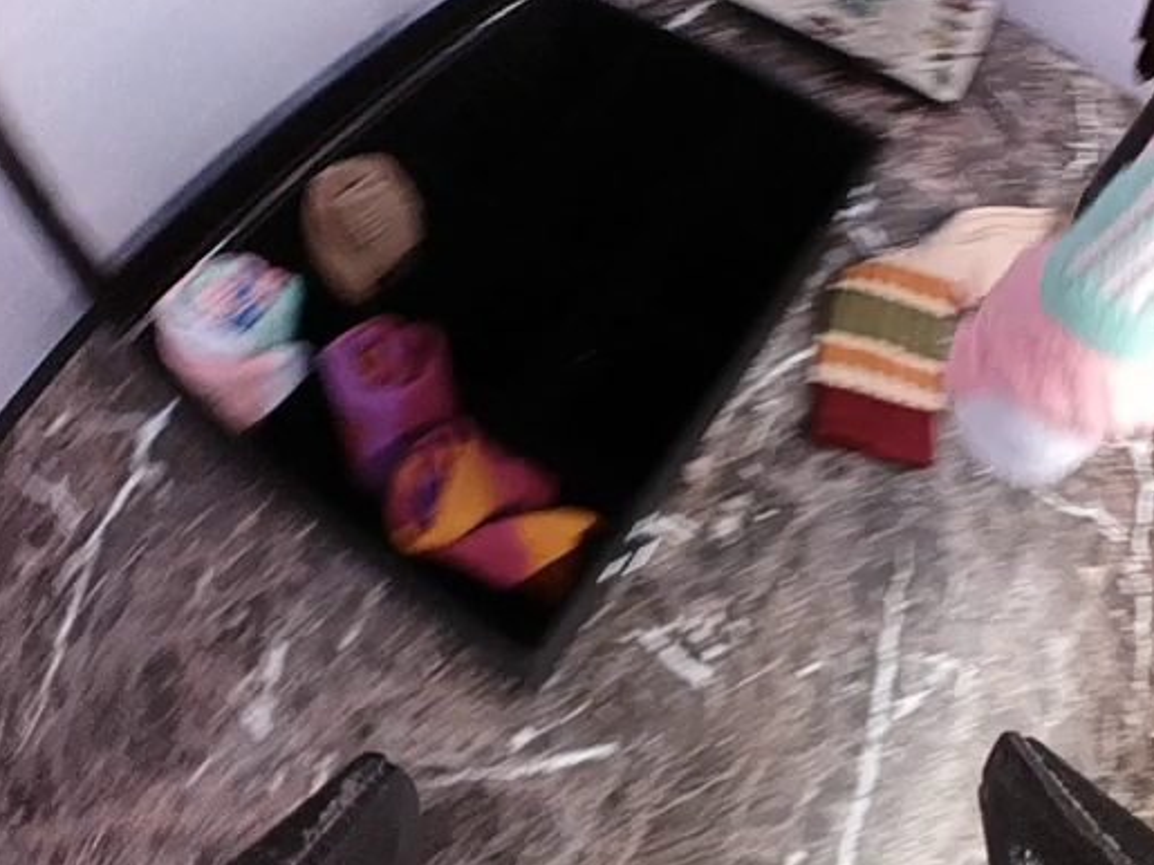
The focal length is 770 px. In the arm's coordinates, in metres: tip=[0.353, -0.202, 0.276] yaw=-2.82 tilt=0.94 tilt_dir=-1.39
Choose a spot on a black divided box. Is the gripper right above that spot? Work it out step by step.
Black divided box: at (630, 196)
Spot straight below the gripper: (599, 784)
Gap right in the picture ≈ 0.004 m
Gap up in the picture ≈ 0.298 m
Picture right, in the arm's axes = (cos(yaw), sin(yaw)) = (cos(-2.82), sin(-2.82)) = (-0.949, -0.316)
Picture up, in the arm's axes = (-sin(yaw), cos(yaw)) = (0.316, -0.949)
Move = gap right * picture right + gap up * picture up = 0.004 * (-0.949, -0.316) + 0.298 * (0.316, -0.949) = (0.090, -0.284) m
Goal = tip + move = (0.353, -0.202) + (0.090, -0.284) = (0.443, -0.486) m
Distance to move = sqrt(0.090^2 + (-0.284)^2) = 0.298 m
Lined up (within 0.02 m)? 0.298 >= 0.02, so no
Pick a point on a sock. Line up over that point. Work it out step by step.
Sock: at (895, 305)
Spot straight below the gripper: (599, 784)
Gap right in the picture ≈ 0.166 m
Gap up in the picture ≈ 0.261 m
Picture right, in the arm's axes = (cos(yaw), sin(yaw)) = (cos(-2.82), sin(-2.82)) = (-0.949, -0.316)
Picture up, in the arm's axes = (-sin(yaw), cos(yaw)) = (0.316, -0.949)
Move = gap right * picture right + gap up * picture up = 0.166 * (-0.949, -0.316) + 0.261 * (0.316, -0.949) = (-0.075, -0.300) m
Goal = tip + move = (0.353, -0.202) + (-0.075, -0.300) = (0.278, -0.502) m
Distance to move = sqrt((-0.075)^2 + (-0.300)^2) = 0.309 m
Lined up to begin with (within 0.02 m)? 0.309 >= 0.02, so no
